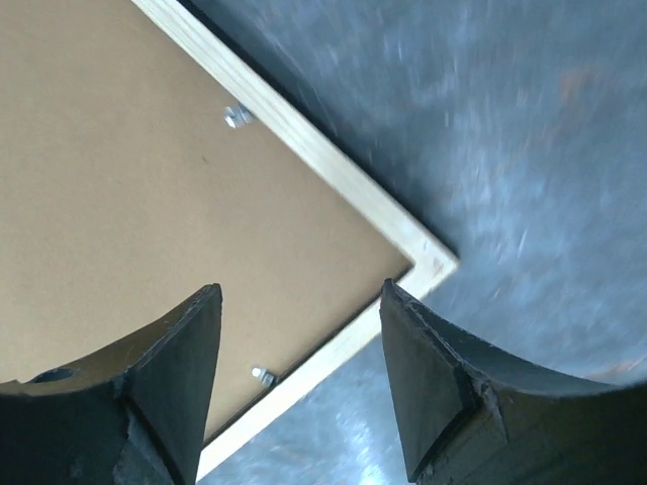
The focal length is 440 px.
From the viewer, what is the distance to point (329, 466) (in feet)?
0.967

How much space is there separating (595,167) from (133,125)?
237 mm

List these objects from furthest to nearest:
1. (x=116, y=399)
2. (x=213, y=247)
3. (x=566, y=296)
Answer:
(x=213, y=247) → (x=566, y=296) → (x=116, y=399)

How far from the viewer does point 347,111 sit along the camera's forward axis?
0.217 m

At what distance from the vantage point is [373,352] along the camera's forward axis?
259 millimetres

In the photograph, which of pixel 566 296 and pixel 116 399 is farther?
pixel 566 296

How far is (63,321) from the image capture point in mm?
298

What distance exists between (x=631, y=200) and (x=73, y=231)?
0.310m

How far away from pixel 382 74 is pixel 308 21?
0.043 metres

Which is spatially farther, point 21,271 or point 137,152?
point 21,271

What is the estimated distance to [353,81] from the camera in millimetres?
212

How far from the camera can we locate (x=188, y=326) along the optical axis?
10.2 cm

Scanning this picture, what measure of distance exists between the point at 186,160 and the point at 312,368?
5.62 inches

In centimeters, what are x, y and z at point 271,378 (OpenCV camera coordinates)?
(-3.4, 8.7, 27.9)

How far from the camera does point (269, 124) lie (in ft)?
0.716

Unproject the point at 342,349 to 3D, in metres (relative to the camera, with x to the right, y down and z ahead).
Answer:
(0.011, 0.062, 0.254)

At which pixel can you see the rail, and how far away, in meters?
[334,162], 0.219 meters

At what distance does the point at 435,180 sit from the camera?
0.221 meters
